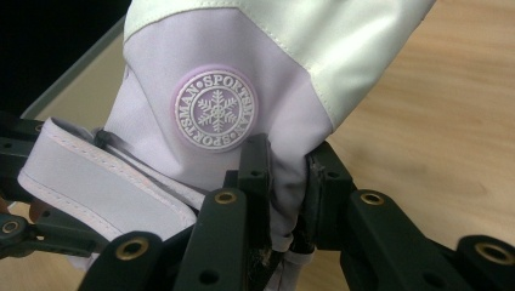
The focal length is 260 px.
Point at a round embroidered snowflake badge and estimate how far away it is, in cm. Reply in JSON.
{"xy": [215, 103], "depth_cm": 8.7}
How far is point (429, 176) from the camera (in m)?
0.223
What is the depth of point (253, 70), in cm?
8.4
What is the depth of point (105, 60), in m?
0.363
